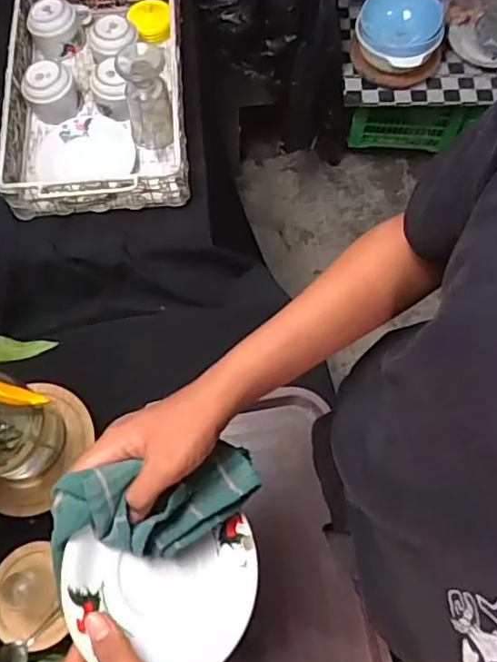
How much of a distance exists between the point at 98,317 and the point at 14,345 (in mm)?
333

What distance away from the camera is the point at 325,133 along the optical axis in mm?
1383

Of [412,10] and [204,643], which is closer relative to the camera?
[204,643]

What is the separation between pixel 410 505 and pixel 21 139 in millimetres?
738

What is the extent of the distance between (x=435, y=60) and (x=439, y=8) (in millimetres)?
100

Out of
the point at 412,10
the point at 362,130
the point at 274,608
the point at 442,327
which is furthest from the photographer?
the point at 362,130

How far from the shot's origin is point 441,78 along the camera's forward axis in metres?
1.183

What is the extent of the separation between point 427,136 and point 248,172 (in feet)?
1.584

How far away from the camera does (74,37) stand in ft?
2.832

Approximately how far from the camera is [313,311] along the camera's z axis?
47.3 cm

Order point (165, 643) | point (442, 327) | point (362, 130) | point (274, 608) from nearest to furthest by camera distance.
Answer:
point (442, 327) → point (165, 643) → point (274, 608) → point (362, 130)

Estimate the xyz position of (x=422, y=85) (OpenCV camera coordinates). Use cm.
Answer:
(36.6, -51.9, 118.8)

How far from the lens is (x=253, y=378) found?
0.456m

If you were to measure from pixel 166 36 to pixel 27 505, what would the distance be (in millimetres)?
716

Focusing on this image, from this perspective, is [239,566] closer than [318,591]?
Yes

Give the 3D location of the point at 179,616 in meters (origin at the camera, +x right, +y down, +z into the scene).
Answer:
(-0.052, 0.209, 0.446)

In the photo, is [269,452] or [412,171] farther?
[412,171]

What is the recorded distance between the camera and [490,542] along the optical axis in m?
0.289

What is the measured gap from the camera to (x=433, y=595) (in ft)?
1.157

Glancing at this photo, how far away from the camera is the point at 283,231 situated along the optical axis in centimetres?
154.7

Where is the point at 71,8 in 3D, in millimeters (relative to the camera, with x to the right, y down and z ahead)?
(-273, -498, 840)

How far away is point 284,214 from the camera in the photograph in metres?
1.560

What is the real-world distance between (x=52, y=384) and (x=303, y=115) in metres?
0.886
